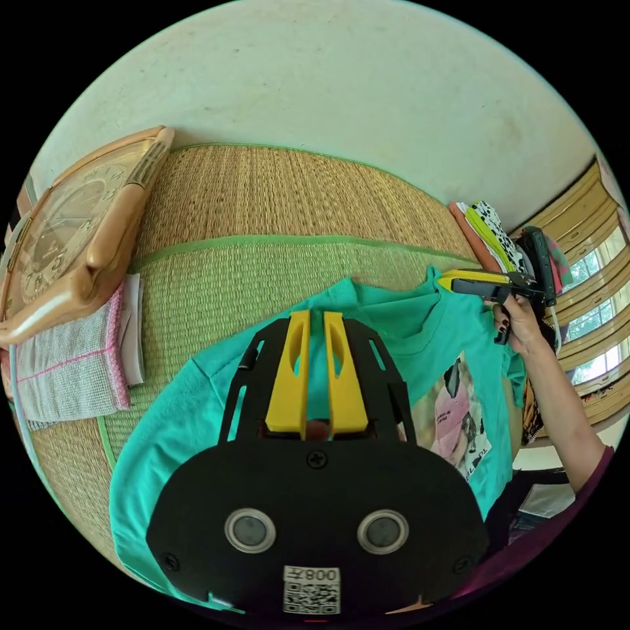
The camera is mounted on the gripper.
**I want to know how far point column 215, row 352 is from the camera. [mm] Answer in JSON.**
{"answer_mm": 155}

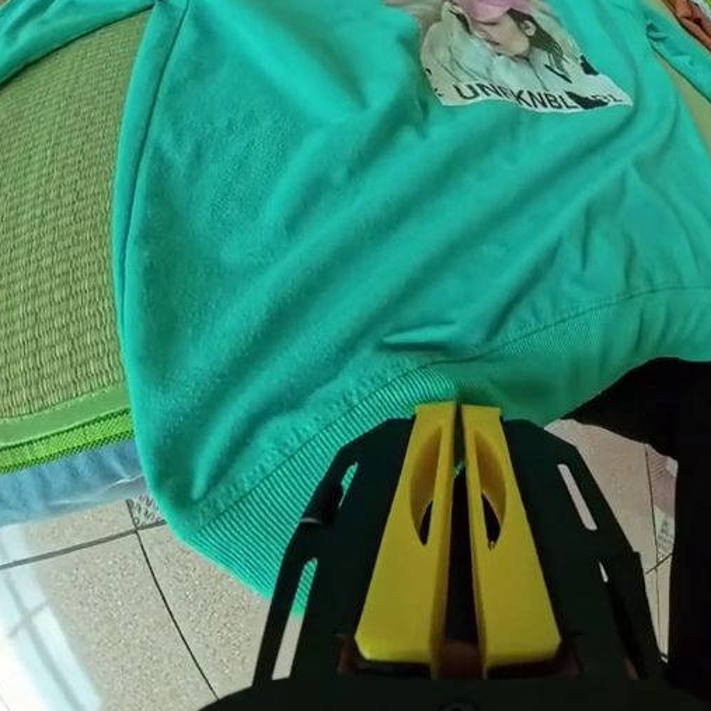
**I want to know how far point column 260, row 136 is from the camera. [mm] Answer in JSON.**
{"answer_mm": 233}

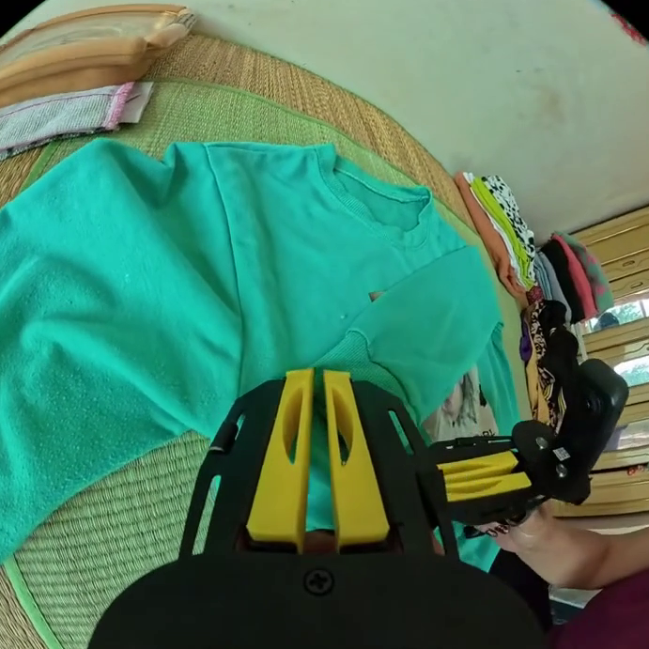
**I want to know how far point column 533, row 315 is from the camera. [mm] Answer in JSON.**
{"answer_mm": 787}

